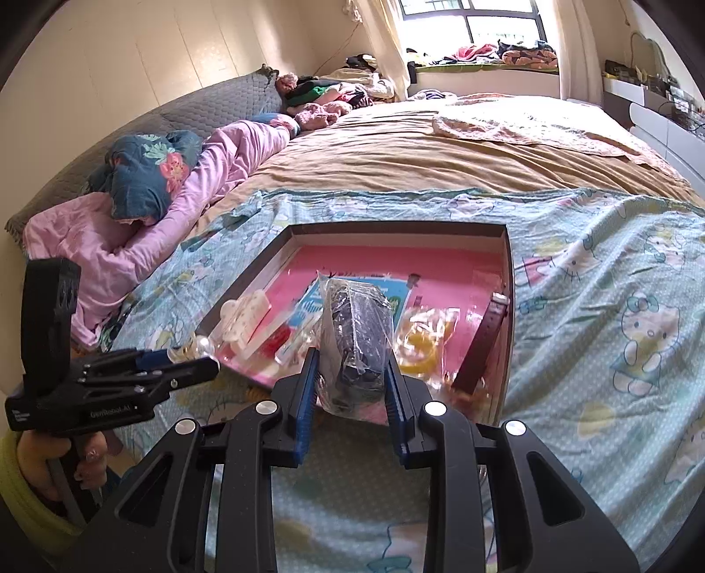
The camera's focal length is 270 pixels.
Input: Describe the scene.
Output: An open box with a pink base sits on a bed, holding a mix of small items, some in clear plastic. A black gripper reaches toward a dark item wrapped in clear plastic. Bedding and piles of clothes are around the bed, with a window at the back.
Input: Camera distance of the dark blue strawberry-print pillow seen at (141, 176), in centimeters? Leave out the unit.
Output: 46.0
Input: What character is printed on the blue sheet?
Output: The sheet is printed with a white cartoon cat wearing a bow.
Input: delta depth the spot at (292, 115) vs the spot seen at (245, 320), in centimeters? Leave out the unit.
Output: 146.5
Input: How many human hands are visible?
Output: One hand
